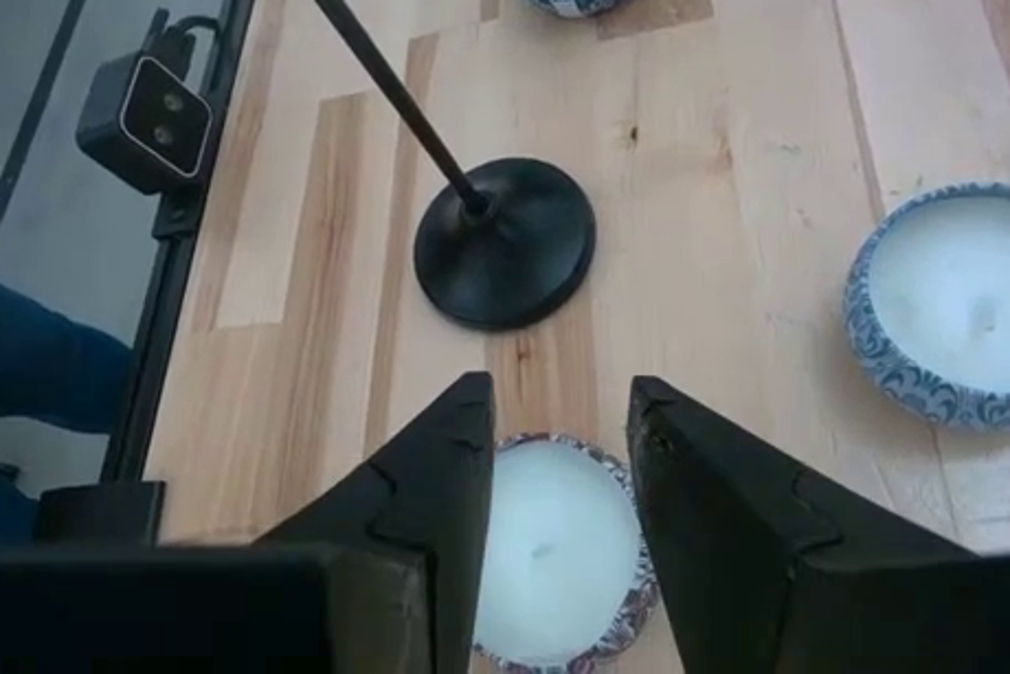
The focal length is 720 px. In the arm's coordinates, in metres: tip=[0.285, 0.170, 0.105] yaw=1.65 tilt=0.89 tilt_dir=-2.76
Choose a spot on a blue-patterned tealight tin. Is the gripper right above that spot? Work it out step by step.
Blue-patterned tealight tin: at (949, 402)
Where the gripper would land: (668, 522)
Offset right in the picture ≈ 0.074 m
Offset up in the picture ≈ 0.020 m
Picture right, in the arm's axes = (cos(yaw), sin(yaw)) = (cos(1.65), sin(1.65)) = (-0.079, 0.997)
Picture up, in the arm's axes = (-sin(yaw), cos(yaw)) = (-0.997, -0.079)
Move = offset right · picture right + offset up · picture up = 0.074 · (-0.079, 0.997) + 0.020 · (-0.997, -0.079) = (-0.026, 0.072) m
Target = tip + move = (0.285, 0.170) + (-0.026, 0.072) = (0.259, 0.242) m
Distance to move = √((-0.026)² + 0.072²) = 0.077 m
Lined up (within 0.02 m)? 0.077 ≥ 0.02, so no
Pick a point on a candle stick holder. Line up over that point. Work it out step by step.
Candle stick holder: at (506, 233)
Where the gripper would land: (668, 522)
Offset right in the picture ≈ -0.044 m
Offset up in the picture ≈ 0.098 m
Picture right, in the arm's axes = (cos(yaw), sin(yaw)) = (cos(1.65), sin(1.65)) = (-0.079, 0.997)
Picture up, in the arm's axes = (-sin(yaw), cos(yaw)) = (-0.997, -0.079)
Move = offset right · picture right + offset up · picture up = -0.044 · (-0.079, 0.997) + 0.098 · (-0.997, -0.079) = (-0.094, -0.052) m
Target = tip + move = (0.285, 0.170) + (-0.094, -0.052) = (0.191, 0.118) m
Distance to move = √((-0.094)² + (-0.052)²) = 0.107 m
Lined up before the move (within 0.02 m)? 0.107 ≥ 0.02, so no
